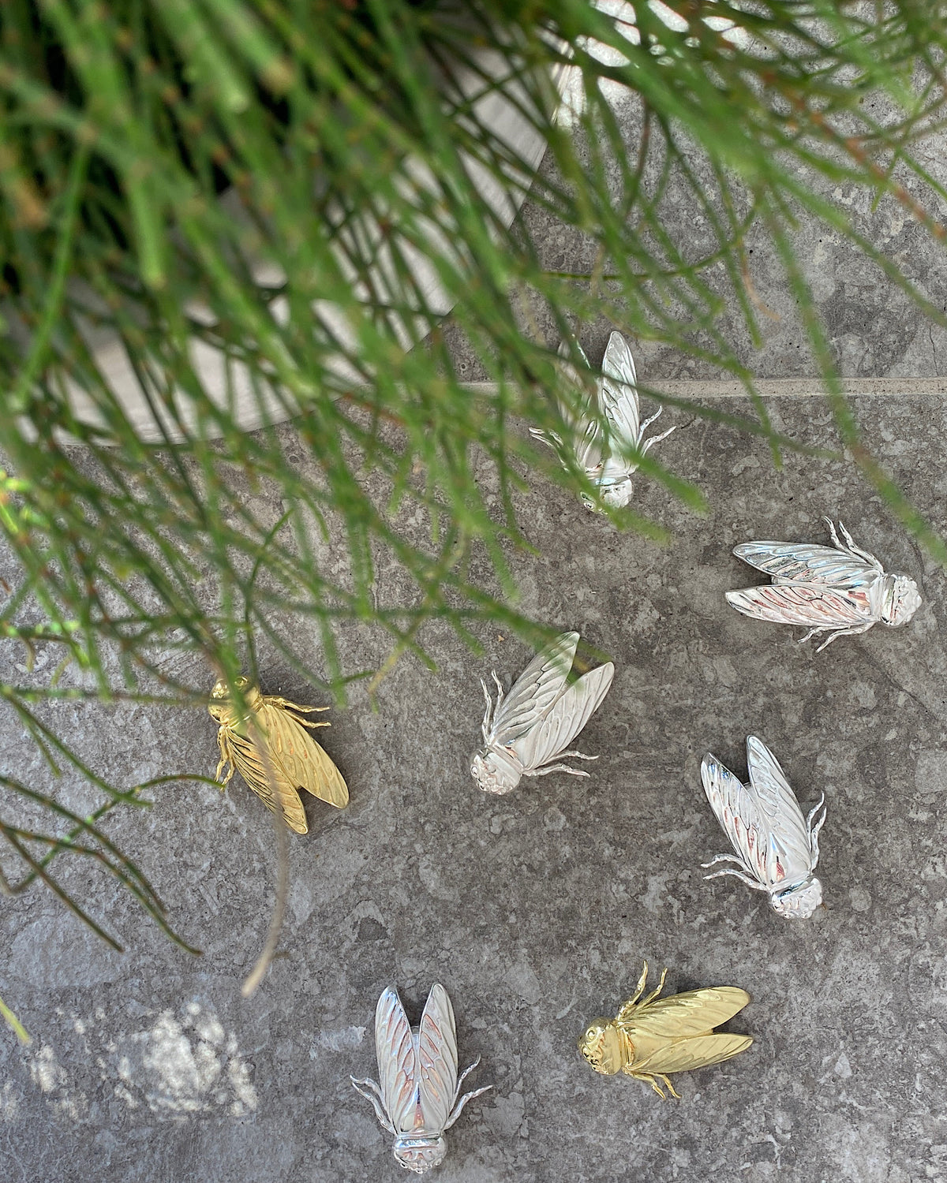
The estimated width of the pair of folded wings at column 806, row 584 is 2.6 centimeters.
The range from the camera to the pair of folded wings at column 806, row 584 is 44.3 centimeters.
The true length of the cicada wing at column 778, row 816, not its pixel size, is 5.0 centimeters.
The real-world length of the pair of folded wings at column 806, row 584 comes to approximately 4.8 centimeters.
